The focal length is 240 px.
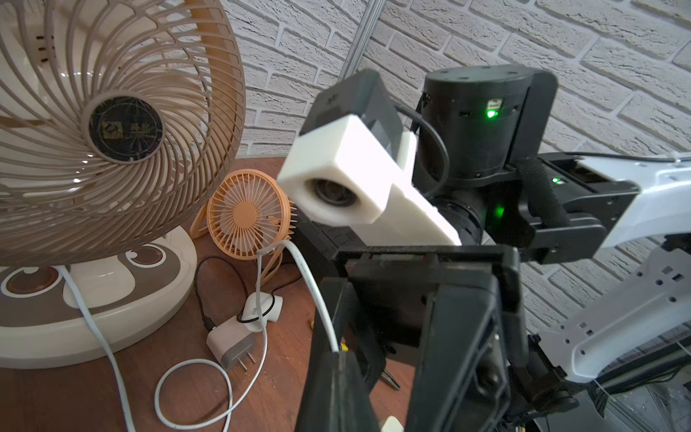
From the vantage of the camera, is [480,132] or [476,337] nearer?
[476,337]

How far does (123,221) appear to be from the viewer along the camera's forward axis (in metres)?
0.200

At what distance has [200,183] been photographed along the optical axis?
250mm

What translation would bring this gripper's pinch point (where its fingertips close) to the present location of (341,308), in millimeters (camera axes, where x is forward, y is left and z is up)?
(31, -1, 8)

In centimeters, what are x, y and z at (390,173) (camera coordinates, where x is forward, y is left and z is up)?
(8.8, -1.8, 1.6)

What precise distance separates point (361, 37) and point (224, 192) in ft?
1.976

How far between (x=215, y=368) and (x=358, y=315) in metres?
0.236

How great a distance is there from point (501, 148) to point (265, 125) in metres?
0.613

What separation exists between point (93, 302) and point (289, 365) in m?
0.222

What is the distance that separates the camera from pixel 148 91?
0.172 meters

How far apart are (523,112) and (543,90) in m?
0.015

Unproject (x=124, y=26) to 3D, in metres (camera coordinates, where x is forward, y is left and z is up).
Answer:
(0.151, 0.135, 0.115)

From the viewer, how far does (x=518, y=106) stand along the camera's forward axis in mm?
146

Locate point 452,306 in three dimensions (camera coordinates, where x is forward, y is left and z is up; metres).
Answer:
(0.098, -0.045, -0.032)

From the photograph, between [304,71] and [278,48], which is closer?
[278,48]

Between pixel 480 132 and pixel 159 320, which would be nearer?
pixel 480 132

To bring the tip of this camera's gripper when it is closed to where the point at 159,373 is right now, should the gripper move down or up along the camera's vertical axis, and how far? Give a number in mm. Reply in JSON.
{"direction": "down", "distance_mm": 98}

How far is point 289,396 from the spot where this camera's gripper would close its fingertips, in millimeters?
255

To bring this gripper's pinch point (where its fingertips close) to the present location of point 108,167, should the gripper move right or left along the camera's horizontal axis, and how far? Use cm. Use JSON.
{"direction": "left", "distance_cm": 16.2}

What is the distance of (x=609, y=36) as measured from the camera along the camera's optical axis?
46.6 cm

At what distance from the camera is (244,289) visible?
0.362 metres

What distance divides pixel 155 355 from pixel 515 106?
1.263ft

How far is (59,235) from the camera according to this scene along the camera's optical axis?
0.169 metres

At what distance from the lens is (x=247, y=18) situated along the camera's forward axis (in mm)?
476

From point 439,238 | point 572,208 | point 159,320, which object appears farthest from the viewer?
point 159,320

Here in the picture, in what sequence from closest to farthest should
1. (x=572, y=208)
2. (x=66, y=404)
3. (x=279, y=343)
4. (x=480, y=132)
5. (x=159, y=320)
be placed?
(x=480, y=132), (x=572, y=208), (x=66, y=404), (x=159, y=320), (x=279, y=343)

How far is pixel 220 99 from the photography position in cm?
22.0
